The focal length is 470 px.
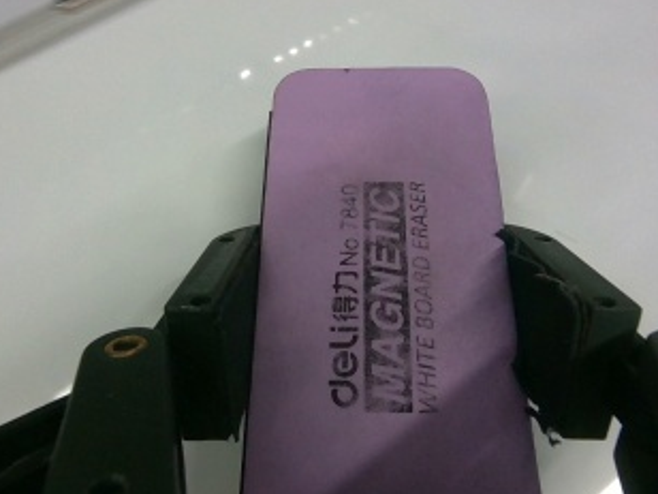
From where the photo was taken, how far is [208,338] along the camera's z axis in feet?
0.22

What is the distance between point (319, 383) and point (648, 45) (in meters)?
0.15

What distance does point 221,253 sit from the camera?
83 mm

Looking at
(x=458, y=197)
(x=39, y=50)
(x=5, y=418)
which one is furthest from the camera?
(x=39, y=50)

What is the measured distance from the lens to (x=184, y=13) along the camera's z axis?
0.522 ft

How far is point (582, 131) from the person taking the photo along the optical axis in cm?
13.5

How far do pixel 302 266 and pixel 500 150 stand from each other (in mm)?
80

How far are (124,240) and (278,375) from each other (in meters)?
0.07

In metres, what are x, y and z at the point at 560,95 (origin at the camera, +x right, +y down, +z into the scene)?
(0.071, -0.047, 0.141)

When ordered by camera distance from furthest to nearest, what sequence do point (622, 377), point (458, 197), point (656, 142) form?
point (656, 142) > point (458, 197) > point (622, 377)

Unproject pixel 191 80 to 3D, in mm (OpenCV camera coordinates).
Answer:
(-44, -53, 148)

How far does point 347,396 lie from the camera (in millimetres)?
77

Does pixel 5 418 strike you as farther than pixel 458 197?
Yes

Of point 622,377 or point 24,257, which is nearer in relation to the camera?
point 622,377

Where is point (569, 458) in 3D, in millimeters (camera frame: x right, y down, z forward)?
(53, 46, 100)

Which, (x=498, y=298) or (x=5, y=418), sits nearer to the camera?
(x=498, y=298)

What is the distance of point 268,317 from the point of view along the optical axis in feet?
0.27

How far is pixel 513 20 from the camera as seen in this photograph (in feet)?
0.50

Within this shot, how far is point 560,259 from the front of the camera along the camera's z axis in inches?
3.03

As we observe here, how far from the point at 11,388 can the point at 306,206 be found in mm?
89

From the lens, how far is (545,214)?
126mm

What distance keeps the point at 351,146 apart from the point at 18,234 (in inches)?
3.93

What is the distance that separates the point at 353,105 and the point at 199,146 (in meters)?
0.06
